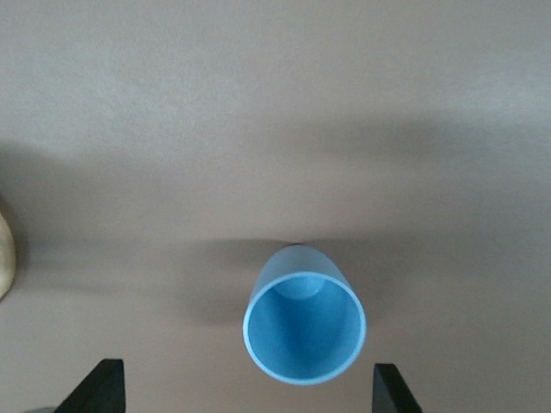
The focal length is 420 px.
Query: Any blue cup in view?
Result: Yes
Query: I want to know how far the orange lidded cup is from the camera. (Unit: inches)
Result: I can't spot any orange lidded cup.
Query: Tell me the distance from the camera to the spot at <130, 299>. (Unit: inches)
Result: Approximately 14.6 inches.
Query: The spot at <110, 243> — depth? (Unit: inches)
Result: That's 14.2 inches.
